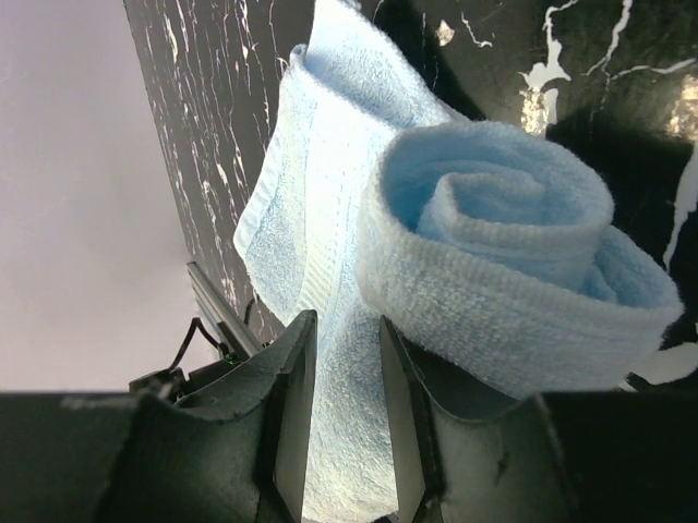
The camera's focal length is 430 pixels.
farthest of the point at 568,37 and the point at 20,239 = the point at 20,239
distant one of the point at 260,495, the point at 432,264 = the point at 432,264
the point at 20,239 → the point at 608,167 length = 29.1 inches
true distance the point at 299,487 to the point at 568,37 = 4.8 inches
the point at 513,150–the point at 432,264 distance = 1.3 inches
